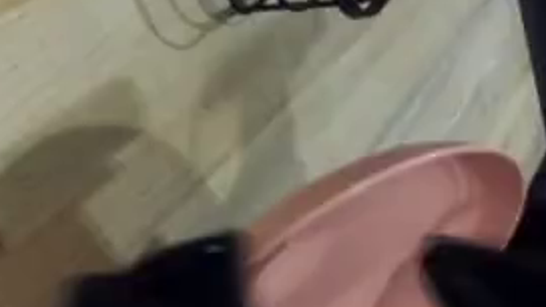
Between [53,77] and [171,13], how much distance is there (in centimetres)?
9.6

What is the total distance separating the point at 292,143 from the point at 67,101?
0.643ft

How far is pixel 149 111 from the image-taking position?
39.1cm

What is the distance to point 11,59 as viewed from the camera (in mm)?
320

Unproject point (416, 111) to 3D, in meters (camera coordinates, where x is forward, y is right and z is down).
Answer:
(0.673, 0.125, -0.037)

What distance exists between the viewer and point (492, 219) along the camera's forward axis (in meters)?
0.318

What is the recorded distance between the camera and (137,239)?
1.240 ft

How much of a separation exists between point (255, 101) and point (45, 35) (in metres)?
0.169

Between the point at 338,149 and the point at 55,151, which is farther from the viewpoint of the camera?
the point at 338,149

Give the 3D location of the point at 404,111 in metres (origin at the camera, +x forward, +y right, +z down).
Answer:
(0.654, 0.111, -0.036)

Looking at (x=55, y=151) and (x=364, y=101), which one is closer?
(x=55, y=151)

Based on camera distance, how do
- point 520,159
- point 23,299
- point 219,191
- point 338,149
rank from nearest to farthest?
1. point 23,299
2. point 219,191
3. point 338,149
4. point 520,159

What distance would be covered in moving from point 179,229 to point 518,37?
25.05 inches

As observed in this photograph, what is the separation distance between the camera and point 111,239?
1.190 feet

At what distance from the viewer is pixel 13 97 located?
318mm

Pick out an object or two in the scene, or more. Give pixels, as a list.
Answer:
- plate (360,271)

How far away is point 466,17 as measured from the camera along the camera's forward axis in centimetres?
78.4

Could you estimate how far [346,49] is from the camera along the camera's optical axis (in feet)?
1.886
